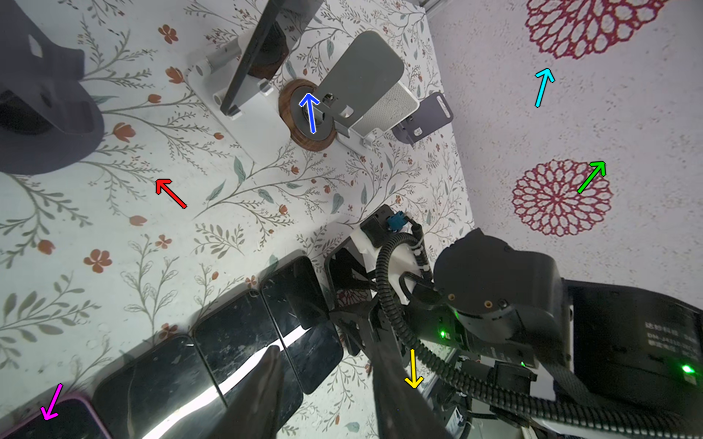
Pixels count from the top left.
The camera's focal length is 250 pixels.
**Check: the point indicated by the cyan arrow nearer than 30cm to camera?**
no

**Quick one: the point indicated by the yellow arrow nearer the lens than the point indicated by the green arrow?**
yes

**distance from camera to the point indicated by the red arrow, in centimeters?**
Maybe 23cm.

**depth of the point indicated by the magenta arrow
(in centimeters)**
Roughly 17cm from the viewpoint.

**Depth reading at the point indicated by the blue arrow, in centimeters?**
Close to 34cm.

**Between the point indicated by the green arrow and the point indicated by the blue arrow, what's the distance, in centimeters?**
62cm or so.

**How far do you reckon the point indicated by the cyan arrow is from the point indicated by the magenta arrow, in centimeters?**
87cm

